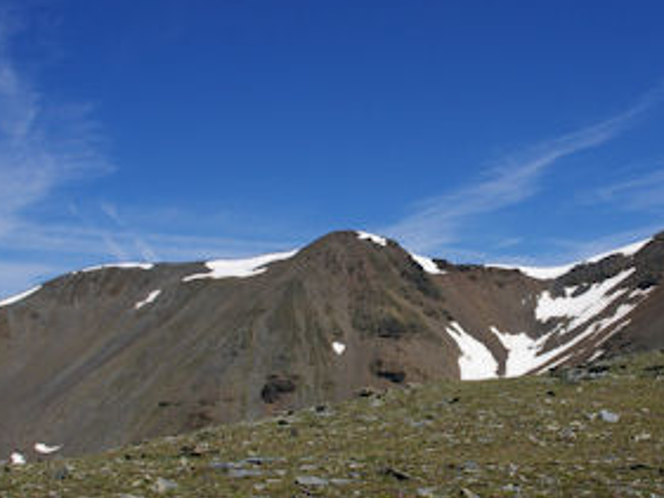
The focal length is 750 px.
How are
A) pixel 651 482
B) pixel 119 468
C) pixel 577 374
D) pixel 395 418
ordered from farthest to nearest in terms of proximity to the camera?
1. pixel 577 374
2. pixel 395 418
3. pixel 119 468
4. pixel 651 482

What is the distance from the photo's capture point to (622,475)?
2138 centimetres

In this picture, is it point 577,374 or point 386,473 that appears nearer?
point 386,473

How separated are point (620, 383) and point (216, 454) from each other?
785 inches

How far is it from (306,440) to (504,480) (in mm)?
10430

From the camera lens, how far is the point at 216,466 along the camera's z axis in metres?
24.8

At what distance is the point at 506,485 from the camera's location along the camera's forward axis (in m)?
21.0

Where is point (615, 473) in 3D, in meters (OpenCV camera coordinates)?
(8.57, 6.81, 21.62)

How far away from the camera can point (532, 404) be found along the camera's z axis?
32.4 meters

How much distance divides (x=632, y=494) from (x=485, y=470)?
14.9 feet

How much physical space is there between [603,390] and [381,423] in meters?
11.0

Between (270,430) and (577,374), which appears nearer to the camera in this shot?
(270,430)

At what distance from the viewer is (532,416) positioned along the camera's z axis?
30.1 m

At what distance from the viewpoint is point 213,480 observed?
22.7 meters

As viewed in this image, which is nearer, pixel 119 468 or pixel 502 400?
pixel 119 468

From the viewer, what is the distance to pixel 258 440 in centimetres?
3079

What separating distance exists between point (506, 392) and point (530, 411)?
5.24 m

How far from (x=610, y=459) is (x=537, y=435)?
4.17 metres

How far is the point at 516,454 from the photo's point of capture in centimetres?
2456

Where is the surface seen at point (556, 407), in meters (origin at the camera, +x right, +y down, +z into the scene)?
(9.74, 6.89, 31.37)

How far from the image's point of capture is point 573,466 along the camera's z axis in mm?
22446

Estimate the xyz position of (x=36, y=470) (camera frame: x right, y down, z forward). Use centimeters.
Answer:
(-1021, 789, 2796)

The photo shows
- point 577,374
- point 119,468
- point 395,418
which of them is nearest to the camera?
point 119,468
